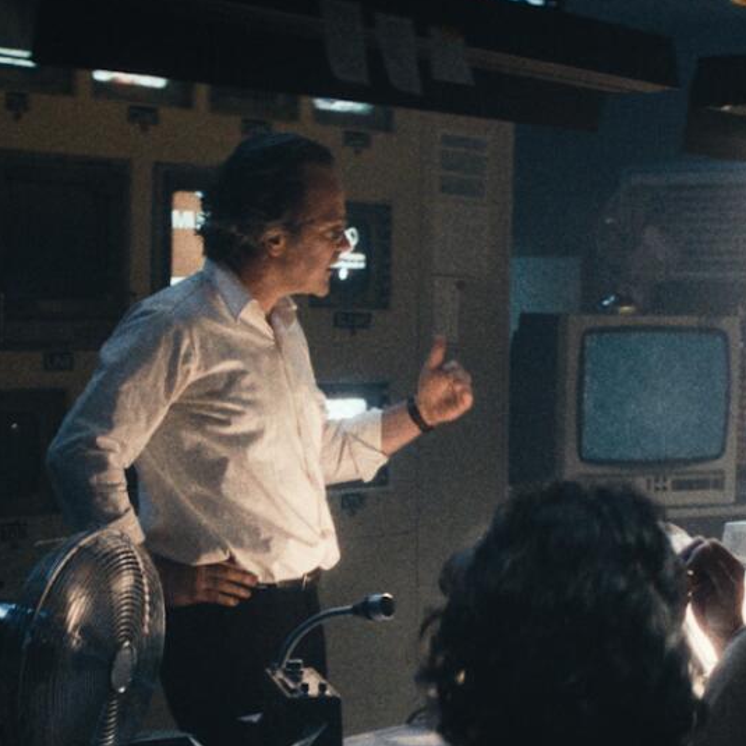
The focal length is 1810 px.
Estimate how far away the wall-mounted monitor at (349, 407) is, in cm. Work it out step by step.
Edges: (354, 384), (364, 492)
Physical size ≈ 25.3 cm
Size in the image = √((364 - 354)² + (492 - 384)²) = 108 px
Depth = focal length × physical size / size in the image = 1810 × 25.3 / 108 = 424.0 cm
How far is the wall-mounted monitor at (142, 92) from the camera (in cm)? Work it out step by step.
Edges: (90, 82), (194, 95)
Physical size ≈ 21.3 cm
Size in the image = √((194 - 90)² + (95 - 82)²) = 105 px
Depth = focal length × physical size / size in the image = 1810 × 21.3 / 105 = 367.2 cm
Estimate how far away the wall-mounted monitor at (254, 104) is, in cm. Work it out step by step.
Edges: (208, 100), (299, 110)
Physical size ≈ 20.0 cm
Size in the image = √((299 - 208)² + (110 - 100)²) = 92 px
Depth = focal length × physical size / size in the image = 1810 × 20.0 / 92 = 393.5 cm
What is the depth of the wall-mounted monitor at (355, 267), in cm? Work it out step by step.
Edges: (351, 202), (351, 311)
Physical size ≈ 25.6 cm
Size in the image = 311 - 202 = 109 px
Depth = focal length × physical size / size in the image = 1810 × 25.6 / 109 = 425.1 cm
